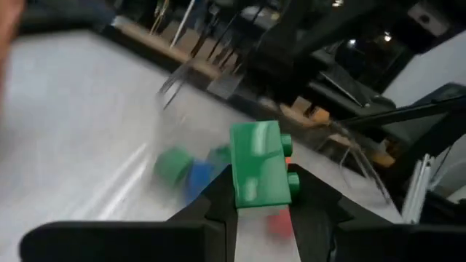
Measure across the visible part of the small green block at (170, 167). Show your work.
True size: about 4.0 cm
Edges: (162, 177), (184, 150)
Size in pixels = sqrt((184 - 162)^2 + (177 - 150)^2) = 35 px
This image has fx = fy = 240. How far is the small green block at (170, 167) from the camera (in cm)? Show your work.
Distance from the camera = focal length * true size / size in pixels = 240 * 4.0 / 35 = 27.4 cm
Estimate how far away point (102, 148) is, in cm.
26.4
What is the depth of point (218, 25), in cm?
80.6
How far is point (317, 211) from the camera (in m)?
0.067
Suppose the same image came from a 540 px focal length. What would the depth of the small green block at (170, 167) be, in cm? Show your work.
Distance from the camera = focal length * true size / size in pixels = 540 * 4.0 / 35 = 61.7 cm
